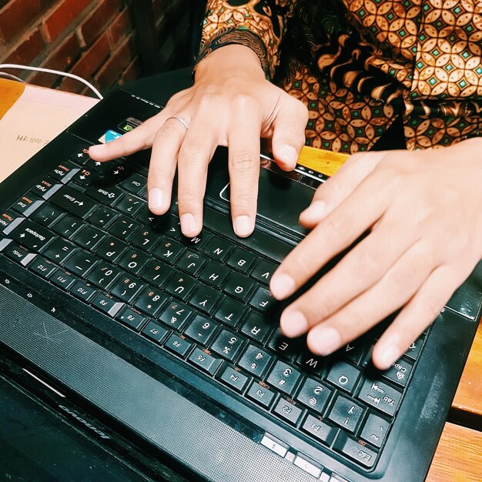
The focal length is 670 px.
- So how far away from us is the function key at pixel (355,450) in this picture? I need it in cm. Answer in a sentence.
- It's roughly 30.5 centimeters from the lens.
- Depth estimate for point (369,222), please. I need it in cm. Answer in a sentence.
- It's roughly 35.0 centimeters from the lens.
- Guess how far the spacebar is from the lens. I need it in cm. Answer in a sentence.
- I'd estimate 36.5 centimeters.
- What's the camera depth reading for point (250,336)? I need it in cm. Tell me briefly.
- Roughly 33.1 centimeters.
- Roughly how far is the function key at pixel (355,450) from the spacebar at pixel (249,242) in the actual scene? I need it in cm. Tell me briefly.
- Best guess: 12.2 centimeters.
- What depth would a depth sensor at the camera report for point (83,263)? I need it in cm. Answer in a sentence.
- The camera is 35.6 centimeters from point (83,263).
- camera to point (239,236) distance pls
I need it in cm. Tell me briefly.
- Maybe 36.6 centimeters.
